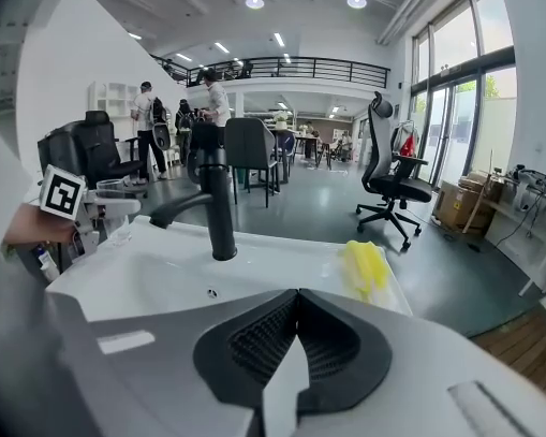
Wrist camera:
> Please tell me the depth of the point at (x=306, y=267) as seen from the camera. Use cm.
26.3 cm.
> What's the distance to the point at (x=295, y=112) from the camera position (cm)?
524.1 cm.
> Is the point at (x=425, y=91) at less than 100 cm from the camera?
No.
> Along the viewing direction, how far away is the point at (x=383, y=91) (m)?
3.542 m.
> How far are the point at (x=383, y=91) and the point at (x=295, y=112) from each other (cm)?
315.2 cm.
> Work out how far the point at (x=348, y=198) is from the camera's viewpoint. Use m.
1.895 m.
